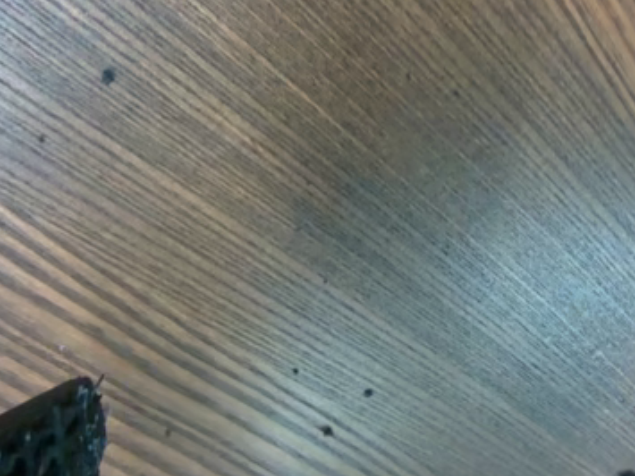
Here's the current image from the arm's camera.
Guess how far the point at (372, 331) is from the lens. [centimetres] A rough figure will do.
17 centimetres or so.
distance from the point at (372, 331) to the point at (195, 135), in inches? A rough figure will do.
~3 inches
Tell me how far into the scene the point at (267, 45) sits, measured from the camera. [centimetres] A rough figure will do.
The camera is 13 centimetres from the point at (267, 45).
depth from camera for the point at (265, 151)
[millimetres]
About 138 millimetres.
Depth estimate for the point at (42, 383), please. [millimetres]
165 millimetres from the camera.
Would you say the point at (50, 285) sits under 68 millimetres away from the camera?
no
